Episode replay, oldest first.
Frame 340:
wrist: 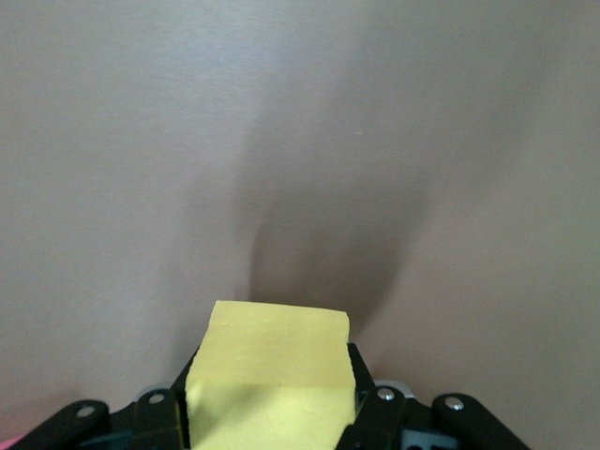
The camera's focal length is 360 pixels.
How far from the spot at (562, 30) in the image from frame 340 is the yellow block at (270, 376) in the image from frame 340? ~0.229 metres
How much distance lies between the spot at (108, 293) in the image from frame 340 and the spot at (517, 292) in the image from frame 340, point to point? ~0.244 metres
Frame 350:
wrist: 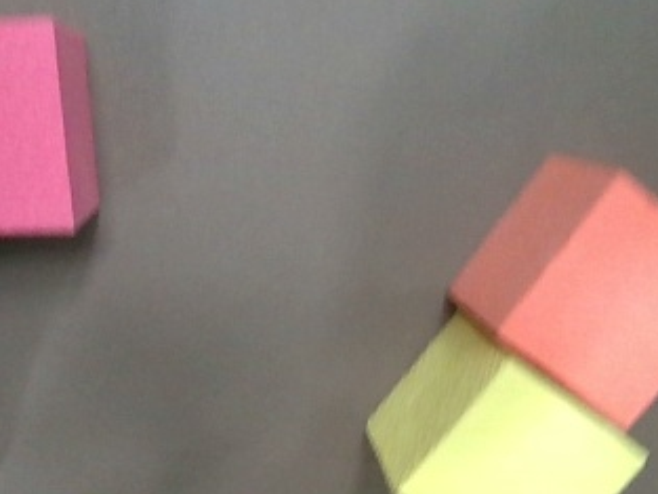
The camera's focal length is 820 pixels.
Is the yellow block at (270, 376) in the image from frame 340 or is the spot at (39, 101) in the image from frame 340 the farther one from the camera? the spot at (39, 101) in the image from frame 340
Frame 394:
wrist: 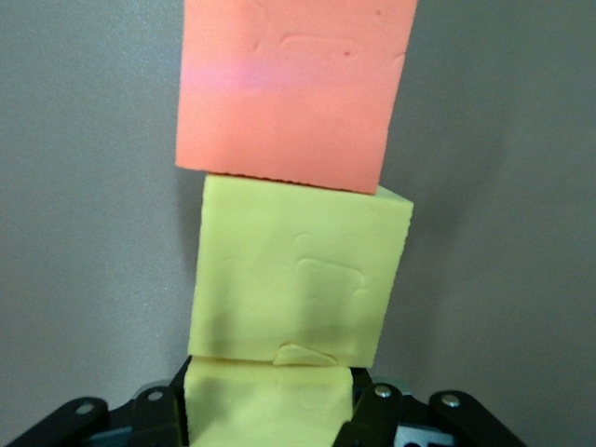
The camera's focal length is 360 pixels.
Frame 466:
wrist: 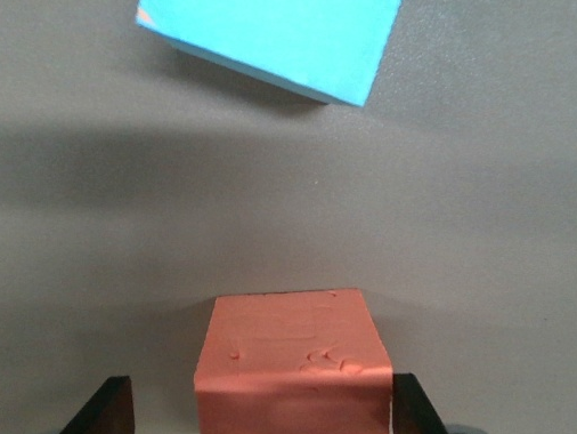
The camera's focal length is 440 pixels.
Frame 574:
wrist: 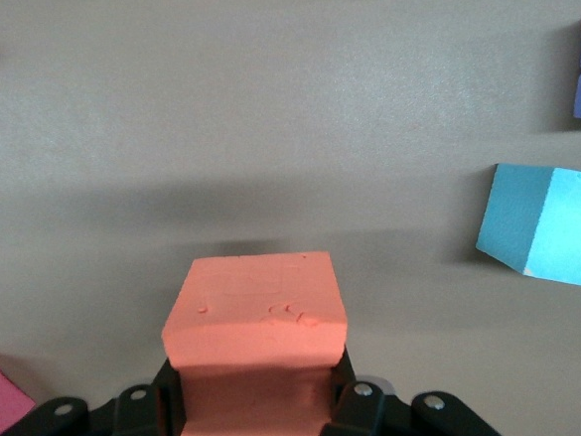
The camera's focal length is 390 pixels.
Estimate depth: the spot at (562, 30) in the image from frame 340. ~0.194 metres
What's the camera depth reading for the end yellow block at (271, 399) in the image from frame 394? ~0.114 metres
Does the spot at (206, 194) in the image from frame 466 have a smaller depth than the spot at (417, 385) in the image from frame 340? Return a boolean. true
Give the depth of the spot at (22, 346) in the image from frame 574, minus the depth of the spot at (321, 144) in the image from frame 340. 0.095 metres
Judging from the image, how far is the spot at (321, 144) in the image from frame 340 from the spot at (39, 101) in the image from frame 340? ~0.140 metres
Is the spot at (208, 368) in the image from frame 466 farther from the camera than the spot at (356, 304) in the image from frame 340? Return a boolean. false
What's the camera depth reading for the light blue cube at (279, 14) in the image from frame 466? ~0.107 metres
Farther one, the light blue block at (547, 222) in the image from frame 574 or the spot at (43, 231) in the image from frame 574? the spot at (43, 231) in the image from frame 574
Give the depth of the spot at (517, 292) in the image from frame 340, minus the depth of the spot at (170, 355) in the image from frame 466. 0.032 metres
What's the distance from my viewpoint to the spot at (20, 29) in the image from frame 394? ~0.136 metres
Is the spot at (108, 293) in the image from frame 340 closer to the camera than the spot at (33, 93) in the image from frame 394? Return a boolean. false
